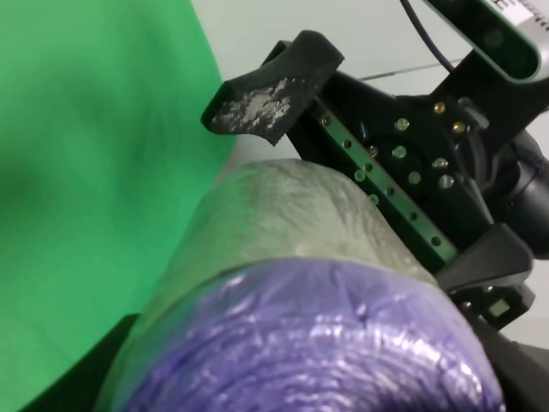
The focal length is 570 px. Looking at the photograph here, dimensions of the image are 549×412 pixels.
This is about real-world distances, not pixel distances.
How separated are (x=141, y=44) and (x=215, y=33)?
206mm

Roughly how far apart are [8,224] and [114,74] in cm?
19.0

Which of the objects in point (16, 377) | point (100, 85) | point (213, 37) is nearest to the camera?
point (16, 377)

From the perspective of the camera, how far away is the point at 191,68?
2.187 ft

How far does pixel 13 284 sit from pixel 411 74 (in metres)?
0.605

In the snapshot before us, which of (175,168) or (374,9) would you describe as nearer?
(175,168)

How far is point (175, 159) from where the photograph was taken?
0.618m

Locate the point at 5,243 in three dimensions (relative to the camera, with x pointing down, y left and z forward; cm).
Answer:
(2.6, 18.8, 40.1)

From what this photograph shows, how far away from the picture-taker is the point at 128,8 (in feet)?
1.833

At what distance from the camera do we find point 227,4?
30.69 inches

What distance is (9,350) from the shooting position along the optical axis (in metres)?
0.397

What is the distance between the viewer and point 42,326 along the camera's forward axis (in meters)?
0.427

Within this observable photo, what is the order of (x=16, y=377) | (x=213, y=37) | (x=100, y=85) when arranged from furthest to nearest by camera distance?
(x=213, y=37), (x=100, y=85), (x=16, y=377)

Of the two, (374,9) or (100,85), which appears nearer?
(100,85)

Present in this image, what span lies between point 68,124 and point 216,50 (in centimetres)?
36.3

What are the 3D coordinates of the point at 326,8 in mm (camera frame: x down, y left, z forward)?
(-270, -71, 791)

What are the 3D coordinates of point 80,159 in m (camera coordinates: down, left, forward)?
(-0.039, 0.162, 0.480)

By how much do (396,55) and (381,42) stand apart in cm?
2.8

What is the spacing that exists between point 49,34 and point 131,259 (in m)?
0.206

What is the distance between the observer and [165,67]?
0.616 metres

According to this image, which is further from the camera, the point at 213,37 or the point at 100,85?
the point at 213,37

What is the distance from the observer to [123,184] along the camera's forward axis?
20.89 inches

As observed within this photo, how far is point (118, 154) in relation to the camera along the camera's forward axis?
0.528 meters
